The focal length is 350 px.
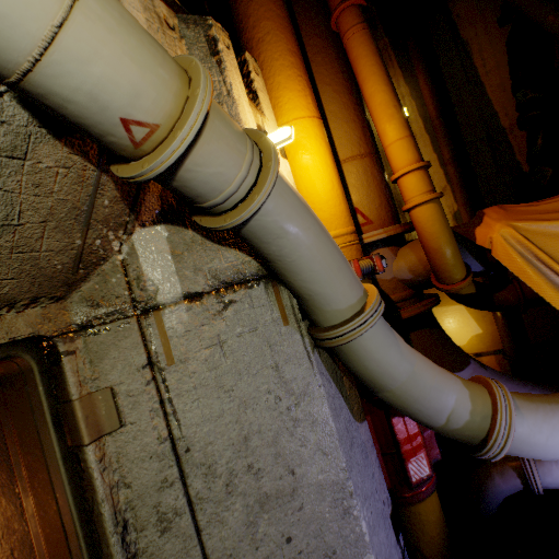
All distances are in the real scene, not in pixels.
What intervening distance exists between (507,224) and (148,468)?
9.58 feet

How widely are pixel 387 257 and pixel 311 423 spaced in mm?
1891

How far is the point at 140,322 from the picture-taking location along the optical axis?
1.64 m

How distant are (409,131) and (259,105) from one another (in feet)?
4.09

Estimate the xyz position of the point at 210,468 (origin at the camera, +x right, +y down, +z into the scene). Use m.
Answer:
(-0.33, 0.90, 1.69)

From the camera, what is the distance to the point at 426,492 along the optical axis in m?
2.66

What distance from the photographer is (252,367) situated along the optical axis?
1.86 metres

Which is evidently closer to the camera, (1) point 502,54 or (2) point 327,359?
(2) point 327,359

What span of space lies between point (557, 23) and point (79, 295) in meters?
4.77

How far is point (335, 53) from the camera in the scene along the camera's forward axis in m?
3.35

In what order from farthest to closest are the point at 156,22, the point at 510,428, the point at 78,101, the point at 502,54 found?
the point at 502,54 → the point at 510,428 → the point at 156,22 → the point at 78,101

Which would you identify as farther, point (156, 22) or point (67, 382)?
point (156, 22)

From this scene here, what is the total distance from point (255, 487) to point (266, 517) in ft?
0.53

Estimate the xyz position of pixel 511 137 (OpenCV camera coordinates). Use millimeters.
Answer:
(2527, -1560, 3838)

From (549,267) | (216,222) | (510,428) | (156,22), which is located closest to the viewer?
(216,222)

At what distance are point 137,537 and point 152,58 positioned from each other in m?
1.83

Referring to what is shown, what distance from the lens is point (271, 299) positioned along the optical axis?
1.96 metres

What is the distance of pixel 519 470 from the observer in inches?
107

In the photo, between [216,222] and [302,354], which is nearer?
[216,222]

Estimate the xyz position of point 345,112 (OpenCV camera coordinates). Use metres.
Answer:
(0.63, -1.61, 3.33)

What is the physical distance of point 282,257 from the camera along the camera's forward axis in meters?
1.69

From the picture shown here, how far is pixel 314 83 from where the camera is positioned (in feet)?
11.0

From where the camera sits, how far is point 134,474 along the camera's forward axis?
5.07ft
